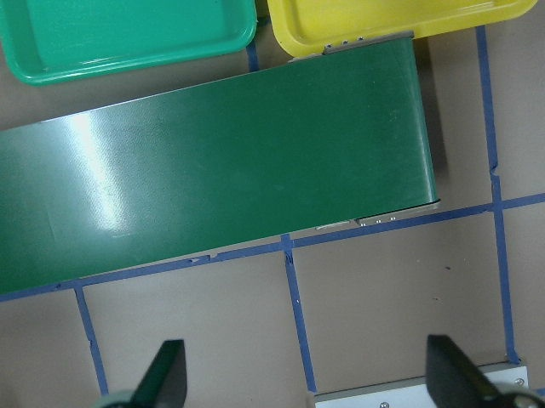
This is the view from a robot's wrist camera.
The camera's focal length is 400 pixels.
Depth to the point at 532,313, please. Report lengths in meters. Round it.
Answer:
0.46 meters
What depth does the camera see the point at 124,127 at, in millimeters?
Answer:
357 millimeters
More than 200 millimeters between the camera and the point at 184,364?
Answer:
no
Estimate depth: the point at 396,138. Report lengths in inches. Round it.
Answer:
14 inches
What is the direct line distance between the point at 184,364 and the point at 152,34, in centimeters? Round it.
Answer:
36 centimeters
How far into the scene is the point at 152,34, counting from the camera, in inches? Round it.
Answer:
16 inches
